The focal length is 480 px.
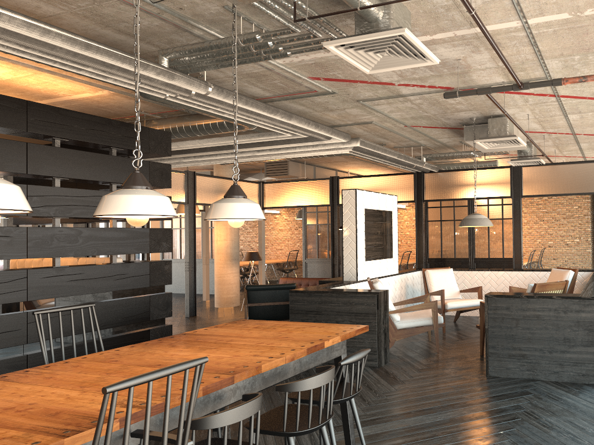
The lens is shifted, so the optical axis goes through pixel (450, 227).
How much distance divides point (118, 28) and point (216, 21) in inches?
32.0

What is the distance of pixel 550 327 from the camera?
4.68 m

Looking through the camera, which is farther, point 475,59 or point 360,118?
point 360,118

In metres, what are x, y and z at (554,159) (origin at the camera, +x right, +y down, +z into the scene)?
(2.34, -1.53, 10.86)

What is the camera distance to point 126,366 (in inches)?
97.8

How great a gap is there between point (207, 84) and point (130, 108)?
267 cm

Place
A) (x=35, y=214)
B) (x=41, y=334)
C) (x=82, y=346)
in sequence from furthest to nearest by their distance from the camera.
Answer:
(x=82, y=346) → (x=35, y=214) → (x=41, y=334)

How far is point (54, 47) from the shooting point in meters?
3.20

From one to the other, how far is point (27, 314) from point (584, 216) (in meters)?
11.7

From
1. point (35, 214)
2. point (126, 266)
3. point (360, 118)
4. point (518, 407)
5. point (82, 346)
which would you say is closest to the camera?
point (518, 407)

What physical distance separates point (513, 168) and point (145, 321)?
20.6 feet

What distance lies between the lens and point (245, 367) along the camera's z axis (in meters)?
2.41

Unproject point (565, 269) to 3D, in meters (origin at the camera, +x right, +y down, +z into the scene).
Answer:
(1.77, 0.64, 7.41)

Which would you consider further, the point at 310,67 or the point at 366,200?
the point at 366,200

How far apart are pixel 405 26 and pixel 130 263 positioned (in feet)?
13.6

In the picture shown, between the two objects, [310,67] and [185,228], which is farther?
[185,228]

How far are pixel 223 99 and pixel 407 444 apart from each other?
3353mm

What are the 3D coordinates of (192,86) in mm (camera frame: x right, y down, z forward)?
(-2149, -1175, 4024)

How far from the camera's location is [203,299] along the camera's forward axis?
1145 centimetres

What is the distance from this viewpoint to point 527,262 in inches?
481

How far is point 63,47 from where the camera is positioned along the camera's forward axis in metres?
3.13

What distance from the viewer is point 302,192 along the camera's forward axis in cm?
1062

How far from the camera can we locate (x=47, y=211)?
4547mm
